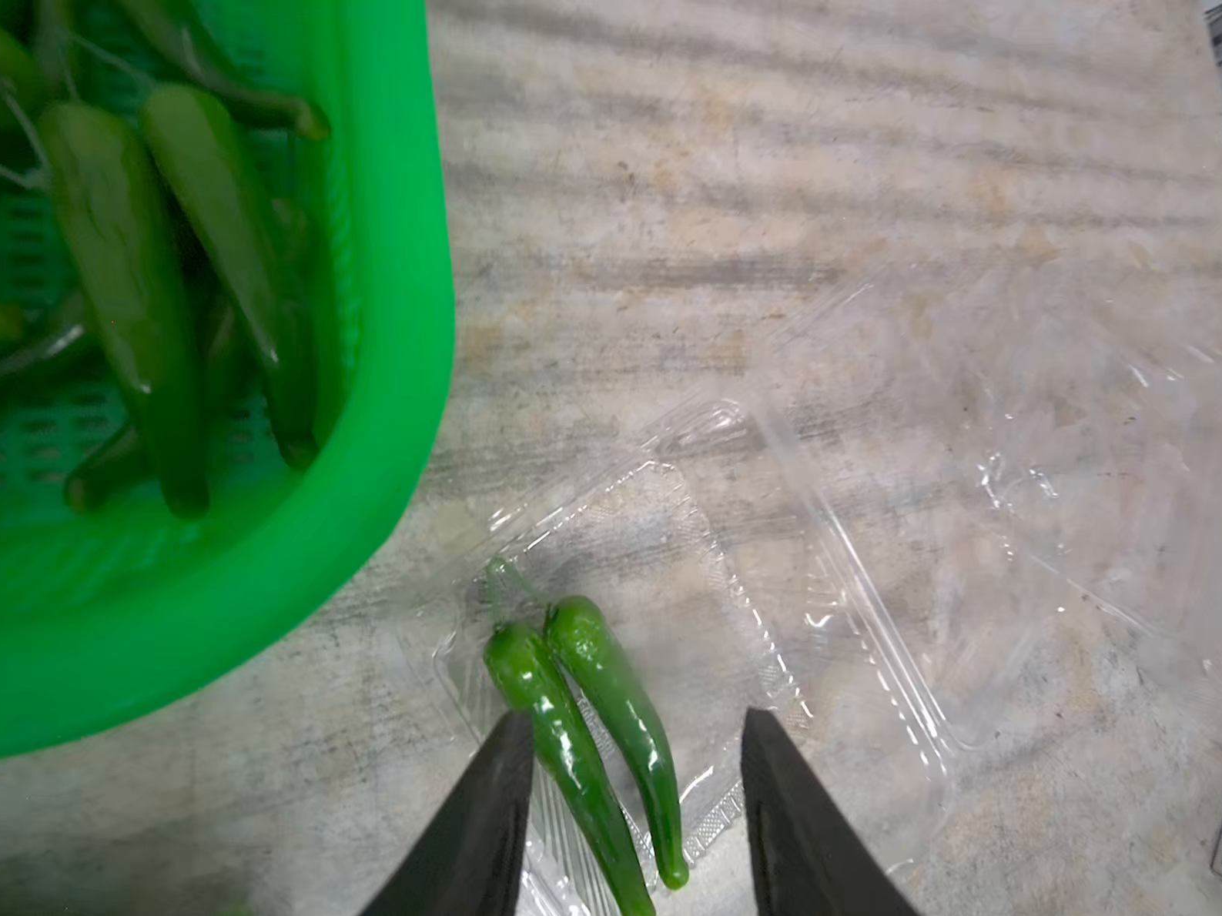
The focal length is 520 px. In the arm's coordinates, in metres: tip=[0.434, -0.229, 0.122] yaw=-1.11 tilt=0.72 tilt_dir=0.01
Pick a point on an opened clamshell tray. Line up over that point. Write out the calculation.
Opened clamshell tray: pixel (676, 543)
Where the gripper would land: (554, 656)
Offset right in the image ≈ 0.057 m
Offset up in the image ≈ 0.034 m
Image right, in the arm's axes = (cos(yaw), sin(yaw)) = (cos(-1.11), sin(-1.11)) = (0.445, -0.896)
Image up, in the arm's axes = (-sin(yaw), cos(yaw)) = (0.896, 0.445)
Move = offset right × image right + offset up × image up = 0.057 × (0.445, -0.896) + 0.034 × (0.896, 0.445) = (0.056, -0.036) m
Goal = tip + move = (0.434, -0.229) + (0.056, -0.036) = (0.490, -0.265) m
Distance to move = √(0.056² + (-0.036)²) = 0.067 m
Lined up already (within 0.02 m)? 0.067 ≥ 0.02, so no
